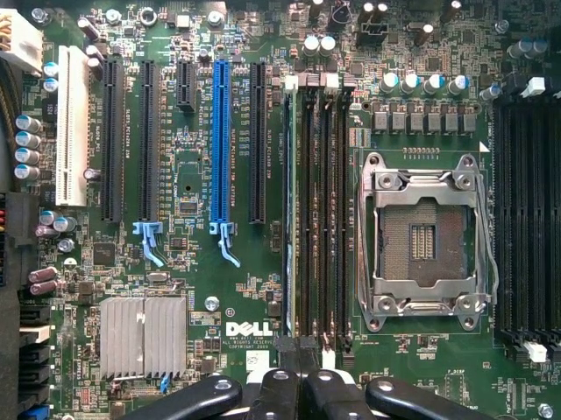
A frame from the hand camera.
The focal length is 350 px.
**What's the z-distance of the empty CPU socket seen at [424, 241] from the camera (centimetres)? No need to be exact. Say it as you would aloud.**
Twenty centimetres.

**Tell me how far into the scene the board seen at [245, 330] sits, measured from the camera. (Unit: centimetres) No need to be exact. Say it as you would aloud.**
Twenty centimetres.

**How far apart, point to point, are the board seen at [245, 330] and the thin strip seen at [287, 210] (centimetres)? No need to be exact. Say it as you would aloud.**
Seven centimetres.

